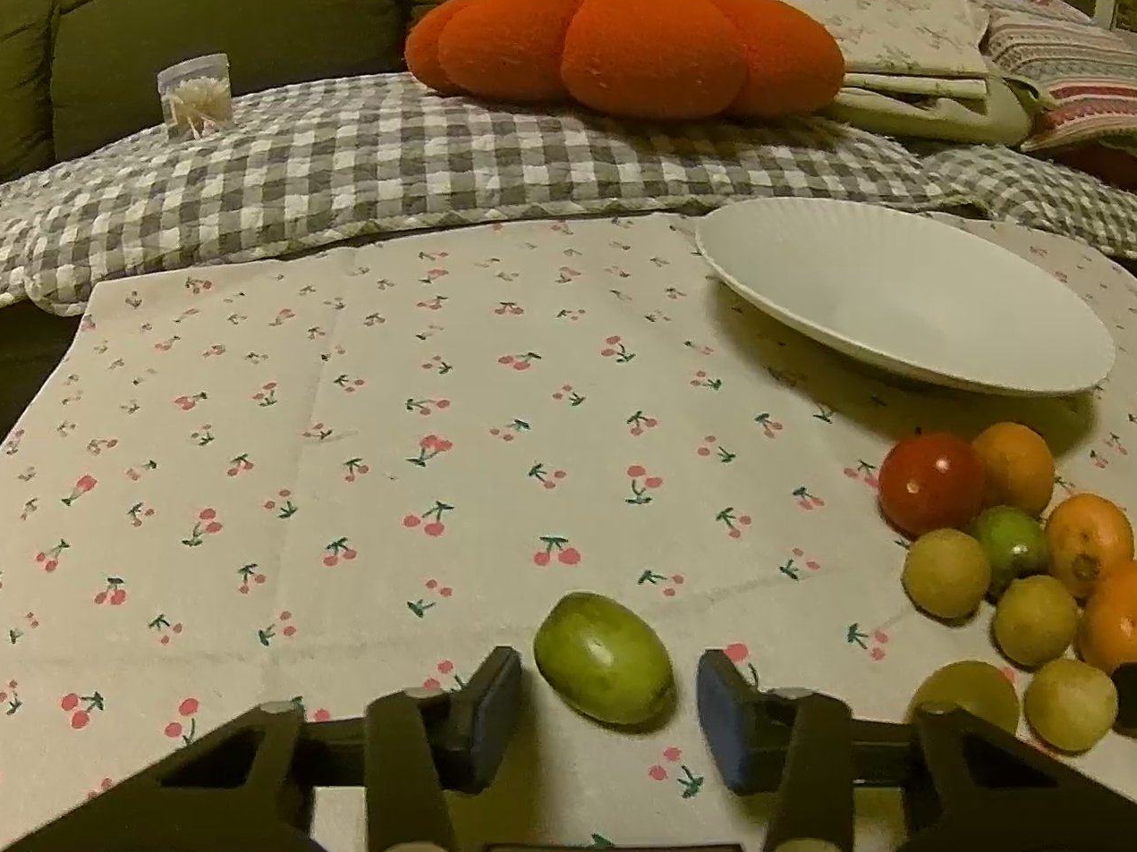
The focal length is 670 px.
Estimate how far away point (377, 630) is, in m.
0.174
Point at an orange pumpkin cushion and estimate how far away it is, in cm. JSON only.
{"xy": [631, 49], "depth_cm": 35.6}
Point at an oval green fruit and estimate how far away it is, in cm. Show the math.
Pixel: (601, 658)
Endpoints: (547, 616), (665, 707)
Apparent size = sqrt((665 - 547)**2 + (707 - 616)**2) = 149 px
Physical size ~ 3.5 cm
Depth = focal length * physical size / apparent size = 670 * 3.5 / 149 = 15.7 cm
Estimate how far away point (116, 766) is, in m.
0.132
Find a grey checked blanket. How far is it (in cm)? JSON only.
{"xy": [323, 162], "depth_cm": 36.0}
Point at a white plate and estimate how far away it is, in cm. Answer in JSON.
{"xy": [910, 295], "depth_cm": 32.9}
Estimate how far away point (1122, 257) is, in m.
0.498
